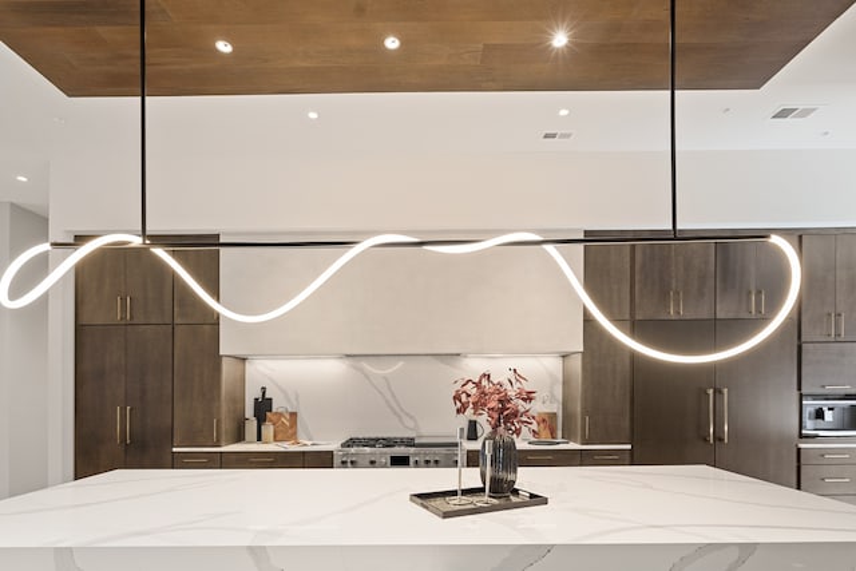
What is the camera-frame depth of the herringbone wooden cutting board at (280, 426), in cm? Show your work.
Opposite edges: (265, 422), (297, 422)
Physical span across the line of sight ≈ 24.0 cm
Span in the image = 297 - 265 = 32 px
Focal length ≈ 650 px
Depth = focal length * physical span / span in the image = 650 * 24.0 / 32 = 487.5 cm
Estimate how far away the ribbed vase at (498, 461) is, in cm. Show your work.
Opposite edges: (499, 426), (499, 496)
Physical span across the line of sight ≈ 24.3 cm
Span in the image = 496 - 426 = 70 px
Depth = focal length * physical span / span in the image = 650 * 24.3 / 70 = 225.6 cm
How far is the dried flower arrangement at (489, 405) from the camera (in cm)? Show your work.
Opposite edges: (451, 400), (535, 400)
Physical span across the line of sight ≈ 29.6 cm
Span in the image = 535 - 451 = 84 px
Depth = focal length * physical span / span in the image = 650 * 29.6 / 84 = 229.0 cm
